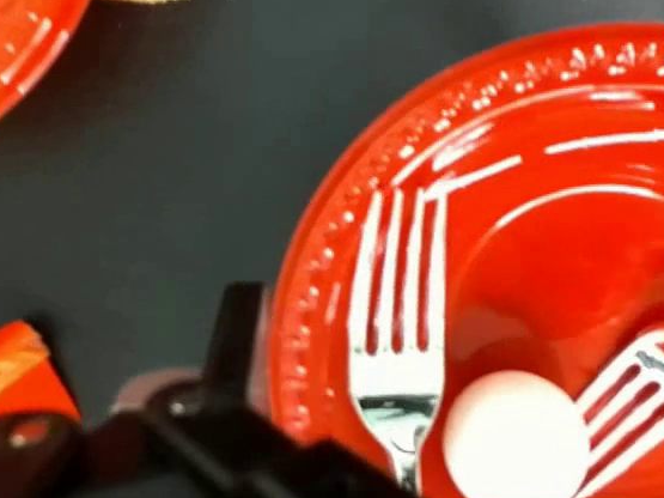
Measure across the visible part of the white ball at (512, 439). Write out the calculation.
Physical size ≈ 3.9 cm
Edges: (444, 441), (586, 437)
Size in the image = √((586 − 444)² + (441 − 437)²) = 142 px
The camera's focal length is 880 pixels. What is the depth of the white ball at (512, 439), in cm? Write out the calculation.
Distance = focal length × physical size / size in the image = 880 × 3.9 / 142 = 24.2 cm
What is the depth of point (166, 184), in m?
0.28
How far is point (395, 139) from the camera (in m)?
0.21
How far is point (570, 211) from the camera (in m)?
0.25
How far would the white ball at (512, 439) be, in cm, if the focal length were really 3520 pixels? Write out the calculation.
Distance = focal length × physical size / size in the image = 3520 × 3.9 / 142 = 96.7 cm
